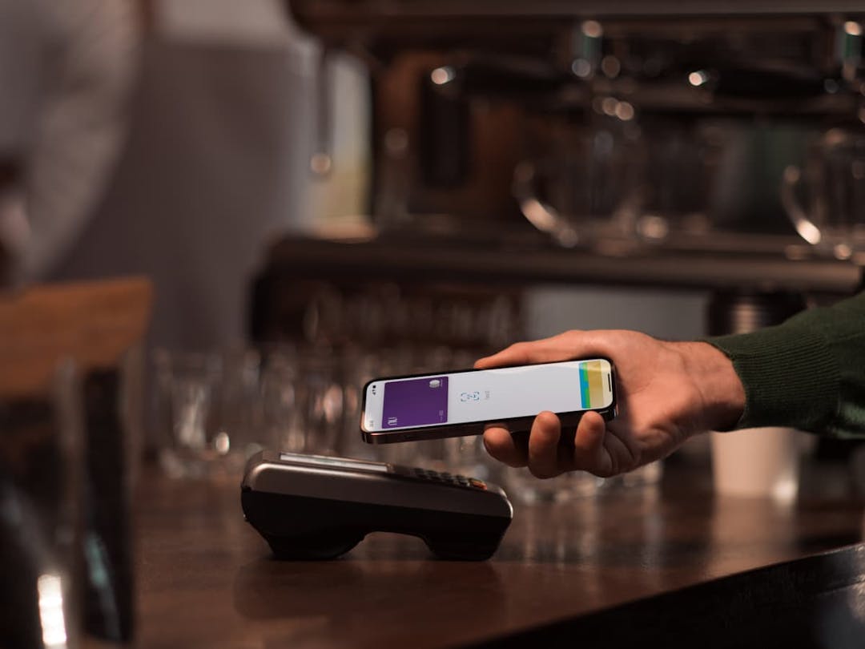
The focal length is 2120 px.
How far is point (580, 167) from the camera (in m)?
1.84
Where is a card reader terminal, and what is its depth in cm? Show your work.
Pixel: (368, 505)
Edges: (240, 495), (510, 518)
Span in the image = √((510 - 240)² + (518 - 495)²) = 271 px
Real span ≈ 15.7 cm
Distance = focal length · real span / span in the image = 2120 · 15.7 / 271 = 122.8 cm
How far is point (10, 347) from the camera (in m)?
0.96
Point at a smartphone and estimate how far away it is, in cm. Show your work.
Pixel: (485, 400)
Edges: (360, 413), (615, 384)
Span in the image = √((615 - 360)² + (413 - 384)²) = 257 px
Real span ≈ 14.9 cm
Distance = focal length · real span / span in the image = 2120 · 14.9 / 257 = 122.9 cm
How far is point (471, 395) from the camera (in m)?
1.24
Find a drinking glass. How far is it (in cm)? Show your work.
Pixel: (582, 185)
Edges: (533, 224), (636, 143)
Span in the image = √((636 - 533)² + (224 - 143)²) = 131 px
Real span ≈ 11.4 cm
Distance = focal length · real span / span in the image = 2120 · 11.4 / 131 = 184.5 cm
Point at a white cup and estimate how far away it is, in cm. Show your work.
Pixel: (756, 463)
Edges: (712, 461), (798, 464)
Span in the image = √((798 - 712)² + (464 - 461)²) = 86 px
Real span ≈ 6.1 cm
Distance = focal length · real span / span in the image = 2120 · 6.1 / 86 = 150.4 cm
